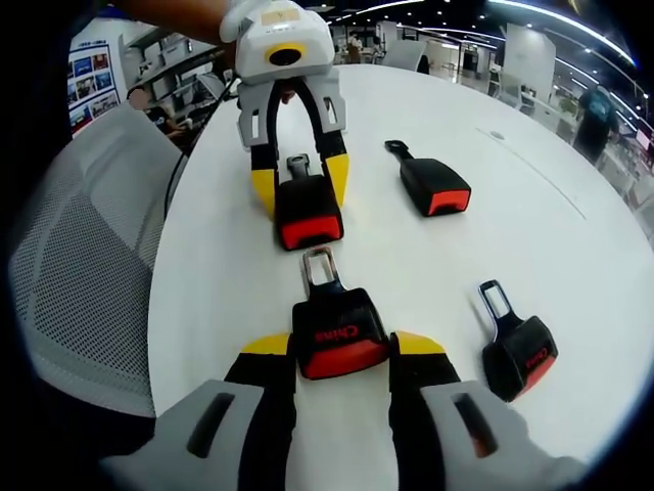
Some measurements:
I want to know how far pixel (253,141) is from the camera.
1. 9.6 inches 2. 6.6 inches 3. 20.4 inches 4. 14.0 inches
2
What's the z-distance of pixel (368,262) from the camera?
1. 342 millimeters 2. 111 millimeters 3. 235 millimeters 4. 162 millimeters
4
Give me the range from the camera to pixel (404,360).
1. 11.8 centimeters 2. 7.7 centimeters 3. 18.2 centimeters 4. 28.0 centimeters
2
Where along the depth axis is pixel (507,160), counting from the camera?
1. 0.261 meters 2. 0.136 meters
1
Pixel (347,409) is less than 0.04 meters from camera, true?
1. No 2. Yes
1
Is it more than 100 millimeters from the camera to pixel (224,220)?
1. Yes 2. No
1
